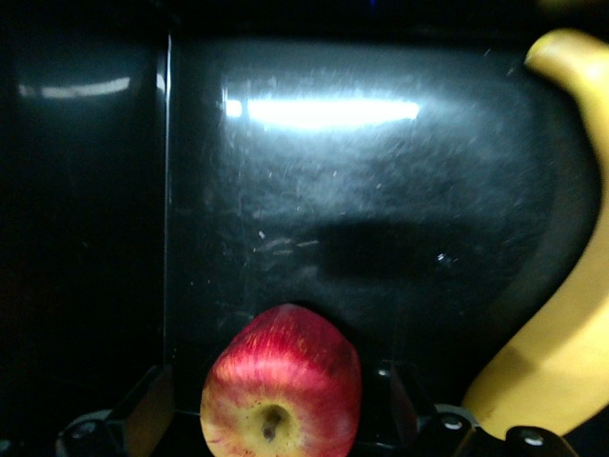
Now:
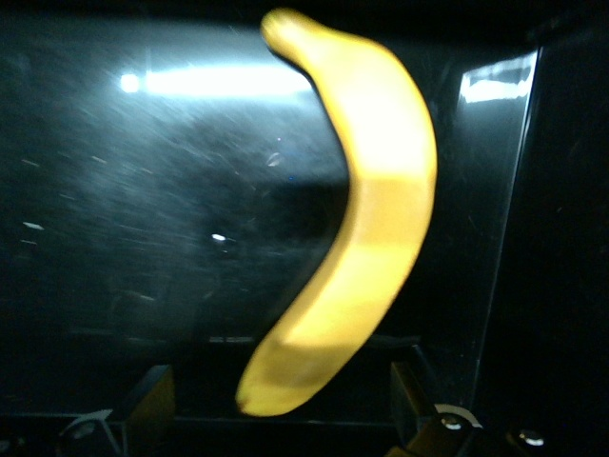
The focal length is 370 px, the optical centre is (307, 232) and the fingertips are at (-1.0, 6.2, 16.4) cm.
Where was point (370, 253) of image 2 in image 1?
out of view
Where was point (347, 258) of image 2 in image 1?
out of view
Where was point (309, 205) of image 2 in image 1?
[543, 230]
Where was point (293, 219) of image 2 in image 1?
[523, 243]
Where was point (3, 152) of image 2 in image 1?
[249, 164]
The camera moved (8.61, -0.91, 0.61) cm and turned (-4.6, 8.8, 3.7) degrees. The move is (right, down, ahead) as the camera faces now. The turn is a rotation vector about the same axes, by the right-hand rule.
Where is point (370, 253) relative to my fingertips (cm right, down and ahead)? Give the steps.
Match in image 1: out of view, so can't triangulate
Estimated depth ≈ 15.9 cm
Right of the camera = (x - centre x) × depth / focal length = (370 - 307) × 15.9 / 370 = 2.7 cm
Down from the camera = (y - centre y) × depth / focal length = (253 - 232) × 15.9 / 370 = 0.9 cm
Offset = (right, down, depth) - fingertips = (2.7, 0.9, 15.9) - (-1.0, 6.2, 16.4) = (3.7, -5.3, -0.5) cm
Between the fingers? no
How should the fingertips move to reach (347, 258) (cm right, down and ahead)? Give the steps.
Match in image 1: out of view, so can't triangulate
Estimated depth ≈ 16.1 cm
Right of the camera = (x - centre x) × depth / focal length = (347 - 307) × 16.1 / 370 = 1.7 cm
Down from the camera = (y - centre y) × depth / focal length = (258 - 232) × 16.1 / 370 = 1.1 cm
Offset = (right, down, depth) - fingertips = (1.7, 1.1, 16.1) - (-1.0, 6.2, 16.4) = (2.7, -5.1, -0.3) cm
Between the fingers? no
